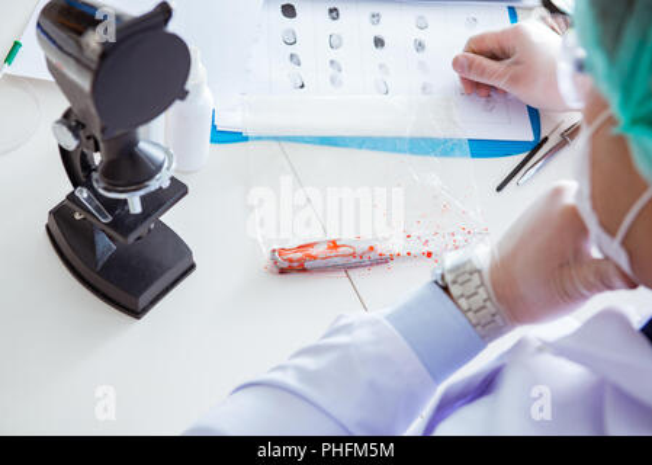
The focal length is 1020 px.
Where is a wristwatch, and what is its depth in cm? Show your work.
Position in the image: (472, 289)
Edges: (453, 252), (495, 337)
Span in pixels = sqrt((495 - 453)**2 + (337 - 252)**2) = 95 px
Physical span ~ 7.2 cm
Depth = focal length * physical span / span in pixels = 1020 * 7.2 / 95 = 77.3 cm
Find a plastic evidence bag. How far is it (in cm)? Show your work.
Position in the image: (357, 178)
Edges: (250, 154), (477, 201)
Span in pixels = sqrt((477 - 250)**2 + (201 - 154)**2) = 232 px
Physical span ~ 20.0 cm
Depth = focal length * physical span / span in pixels = 1020 * 20.0 / 232 = 87.9 cm
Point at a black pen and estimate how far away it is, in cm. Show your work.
Position in the image: (526, 160)
Edges: (495, 191), (562, 121)
Span in pixels = sqrt((562 - 495)**2 + (191 - 121)**2) = 97 px
Physical span ~ 8.6 cm
Depth = focal length * physical span / span in pixels = 1020 * 8.6 / 97 = 90.4 cm
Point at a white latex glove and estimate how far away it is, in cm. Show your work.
Position in the image: (549, 262)
Edges: (514, 323), (575, 185)
Span in pixels = sqrt((575 - 514)**2 + (323 - 185)**2) = 151 px
Physical span ~ 11.1 cm
Depth = focal length * physical span / span in pixels = 1020 * 11.1 / 151 = 75.0 cm
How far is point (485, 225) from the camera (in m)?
0.878
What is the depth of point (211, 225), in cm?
85.3
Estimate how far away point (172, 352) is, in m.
0.798
